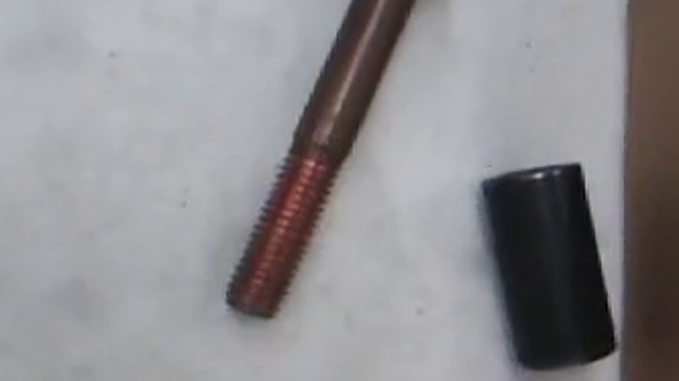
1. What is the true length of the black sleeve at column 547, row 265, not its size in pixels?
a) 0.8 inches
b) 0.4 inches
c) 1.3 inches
c
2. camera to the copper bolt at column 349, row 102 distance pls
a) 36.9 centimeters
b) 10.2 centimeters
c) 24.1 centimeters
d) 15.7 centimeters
d
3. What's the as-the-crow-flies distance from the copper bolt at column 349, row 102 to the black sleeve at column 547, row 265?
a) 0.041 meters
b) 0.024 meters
a
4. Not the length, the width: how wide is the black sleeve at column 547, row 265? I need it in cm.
1.7 centimeters
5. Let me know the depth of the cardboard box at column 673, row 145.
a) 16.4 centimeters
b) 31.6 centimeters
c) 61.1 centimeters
a
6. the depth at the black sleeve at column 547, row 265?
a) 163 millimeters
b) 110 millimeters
a
